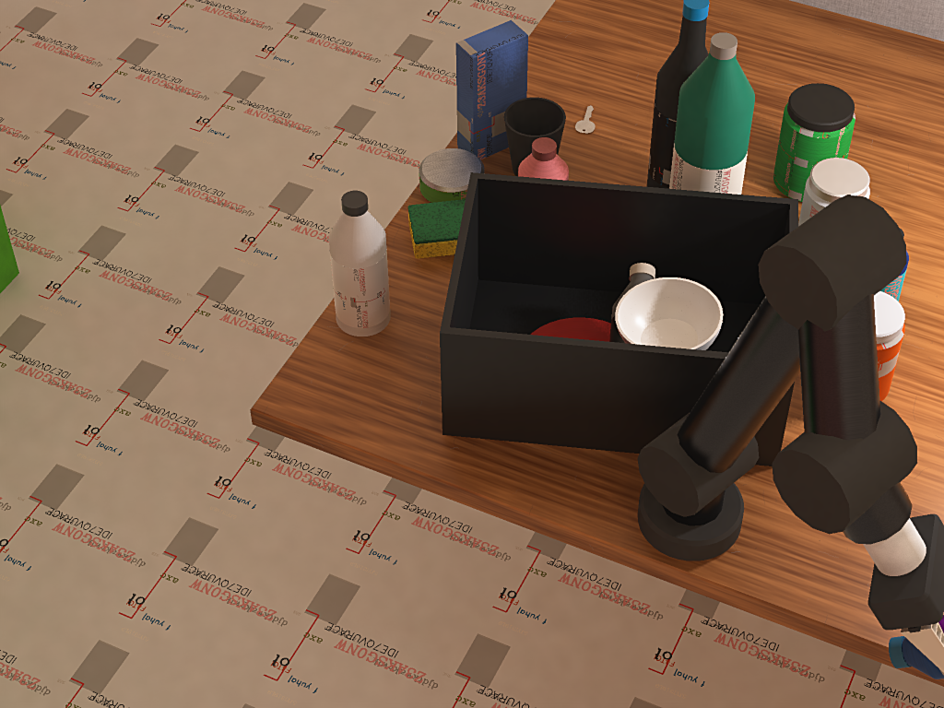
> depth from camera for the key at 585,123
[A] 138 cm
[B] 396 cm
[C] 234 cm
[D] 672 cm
[C] 234 cm
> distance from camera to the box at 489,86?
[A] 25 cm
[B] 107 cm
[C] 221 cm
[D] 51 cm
[C] 221 cm
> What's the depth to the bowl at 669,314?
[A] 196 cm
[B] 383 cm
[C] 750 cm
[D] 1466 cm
[A] 196 cm
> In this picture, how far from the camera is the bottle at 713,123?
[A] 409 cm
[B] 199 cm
[B] 199 cm
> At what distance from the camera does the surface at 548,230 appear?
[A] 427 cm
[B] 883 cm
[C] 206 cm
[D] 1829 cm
[C] 206 cm
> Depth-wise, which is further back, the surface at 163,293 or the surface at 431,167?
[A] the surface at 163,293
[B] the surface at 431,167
[A] the surface at 163,293
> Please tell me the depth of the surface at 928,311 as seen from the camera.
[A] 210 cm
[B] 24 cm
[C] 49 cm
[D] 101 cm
[A] 210 cm
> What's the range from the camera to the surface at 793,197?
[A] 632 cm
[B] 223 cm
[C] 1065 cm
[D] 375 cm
[B] 223 cm
